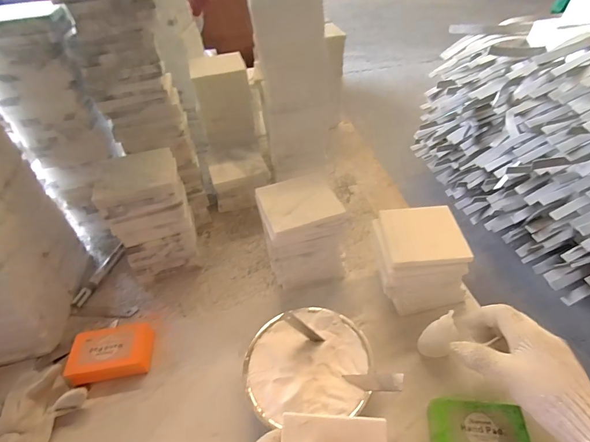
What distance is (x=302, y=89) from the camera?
585mm

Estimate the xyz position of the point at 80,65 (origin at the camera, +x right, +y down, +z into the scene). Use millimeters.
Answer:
(-284, -206, 481)

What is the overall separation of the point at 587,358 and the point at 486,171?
0.870 meters

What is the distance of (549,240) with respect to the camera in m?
1.306

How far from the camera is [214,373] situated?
0.455 metres

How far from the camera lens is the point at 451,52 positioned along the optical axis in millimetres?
1711

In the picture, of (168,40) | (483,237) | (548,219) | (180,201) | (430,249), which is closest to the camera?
(430,249)

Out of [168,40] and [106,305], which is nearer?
[106,305]

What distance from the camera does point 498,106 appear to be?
4.704 ft

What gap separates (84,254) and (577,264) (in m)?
1.490

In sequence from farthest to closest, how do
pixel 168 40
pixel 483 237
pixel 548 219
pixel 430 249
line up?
pixel 483 237 → pixel 548 219 → pixel 168 40 → pixel 430 249

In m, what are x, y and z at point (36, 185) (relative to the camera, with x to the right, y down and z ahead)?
(-0.394, -0.054, 0.555)

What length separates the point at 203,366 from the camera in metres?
0.461

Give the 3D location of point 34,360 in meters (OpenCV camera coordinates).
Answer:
(-0.357, 0.193, 0.497)

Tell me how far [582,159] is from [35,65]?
1.528 m

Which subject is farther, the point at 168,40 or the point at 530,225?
the point at 530,225

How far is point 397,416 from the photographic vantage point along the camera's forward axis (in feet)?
1.269

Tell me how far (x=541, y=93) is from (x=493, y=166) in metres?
0.328

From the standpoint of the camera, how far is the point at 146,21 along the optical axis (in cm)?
47.9

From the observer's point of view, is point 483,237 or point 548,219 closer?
point 548,219

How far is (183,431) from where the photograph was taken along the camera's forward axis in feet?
1.311

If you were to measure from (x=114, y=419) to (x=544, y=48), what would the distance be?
1809 mm

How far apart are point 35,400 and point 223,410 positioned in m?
0.225
